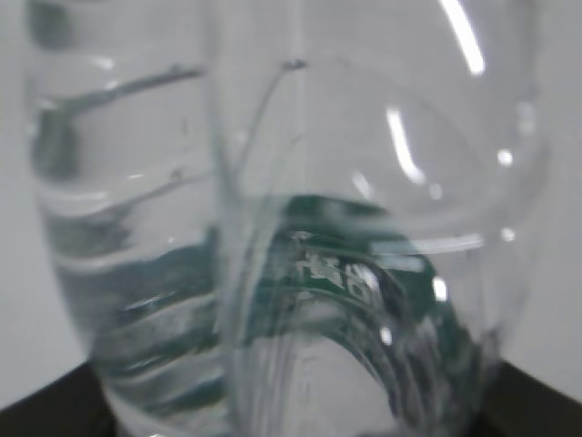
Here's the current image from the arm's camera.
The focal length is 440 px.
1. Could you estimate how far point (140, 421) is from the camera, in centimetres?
7
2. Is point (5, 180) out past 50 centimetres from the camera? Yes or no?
no
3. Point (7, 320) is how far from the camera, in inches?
10
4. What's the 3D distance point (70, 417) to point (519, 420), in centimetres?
6
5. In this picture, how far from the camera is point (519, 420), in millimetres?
61
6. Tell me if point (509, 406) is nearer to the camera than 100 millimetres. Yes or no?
yes
